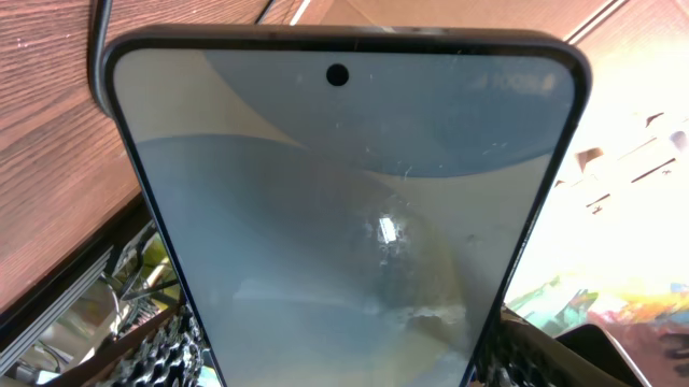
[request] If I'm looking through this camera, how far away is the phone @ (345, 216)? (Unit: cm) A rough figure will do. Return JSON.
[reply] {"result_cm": 7}
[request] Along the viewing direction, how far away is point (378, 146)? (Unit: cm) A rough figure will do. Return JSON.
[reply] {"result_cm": 6}
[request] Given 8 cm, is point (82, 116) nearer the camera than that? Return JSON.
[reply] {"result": false}
